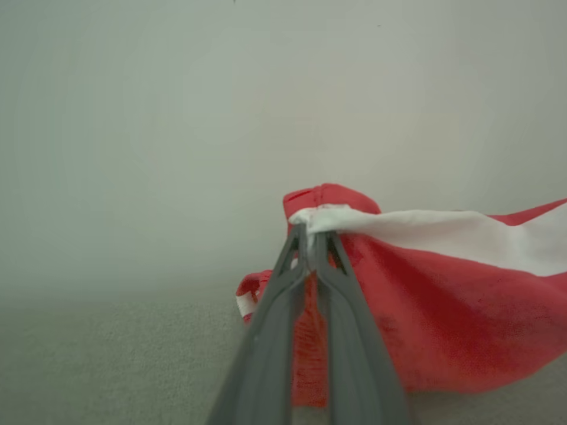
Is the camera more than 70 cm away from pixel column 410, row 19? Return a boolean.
false
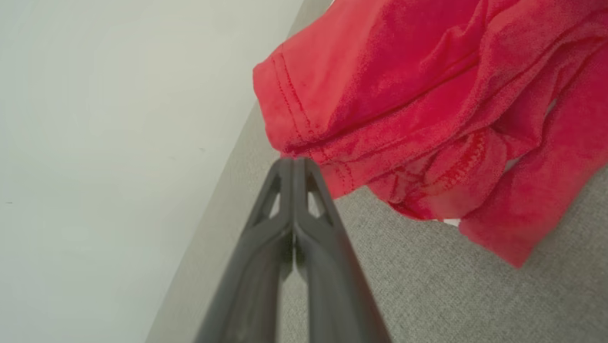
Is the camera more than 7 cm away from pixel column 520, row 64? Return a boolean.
true
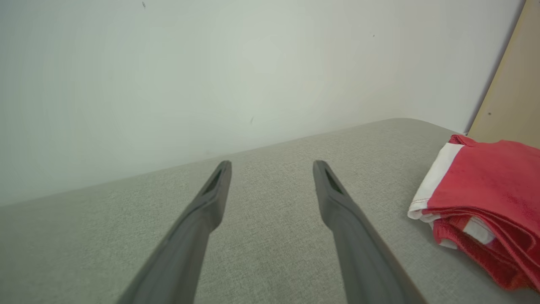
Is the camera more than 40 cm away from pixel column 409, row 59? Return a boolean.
true
